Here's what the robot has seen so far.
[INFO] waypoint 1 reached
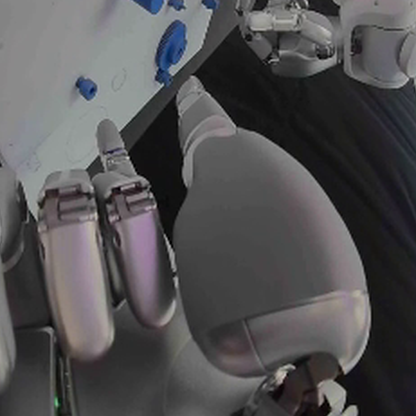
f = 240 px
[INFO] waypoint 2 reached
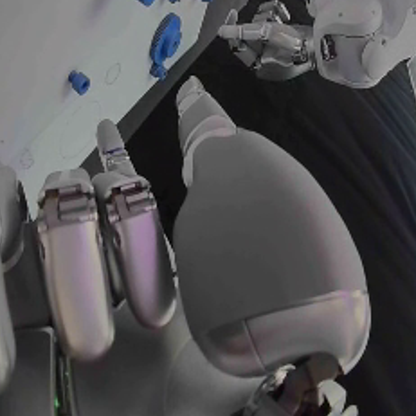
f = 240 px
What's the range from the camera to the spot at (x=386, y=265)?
100.4 centimetres.
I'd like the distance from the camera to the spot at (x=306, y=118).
Close to 108.1 centimetres.
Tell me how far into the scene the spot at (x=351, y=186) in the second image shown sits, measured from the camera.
Somewhere near 106.6 centimetres.
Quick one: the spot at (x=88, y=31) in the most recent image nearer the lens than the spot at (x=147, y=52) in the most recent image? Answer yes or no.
yes
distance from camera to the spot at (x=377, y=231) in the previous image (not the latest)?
It's 104.1 centimetres away.
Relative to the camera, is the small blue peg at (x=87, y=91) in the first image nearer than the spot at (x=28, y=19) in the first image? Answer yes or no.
no
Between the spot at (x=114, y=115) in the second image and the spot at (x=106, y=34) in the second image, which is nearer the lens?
That's the spot at (x=106, y=34) in the second image.
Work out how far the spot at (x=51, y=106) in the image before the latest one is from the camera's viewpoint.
Approximately 14.7 centimetres.
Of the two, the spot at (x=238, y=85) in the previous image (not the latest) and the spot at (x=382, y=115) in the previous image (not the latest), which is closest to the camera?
It's the spot at (x=238, y=85) in the previous image (not the latest).
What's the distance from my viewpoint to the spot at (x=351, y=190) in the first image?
Roughly 105.8 centimetres.
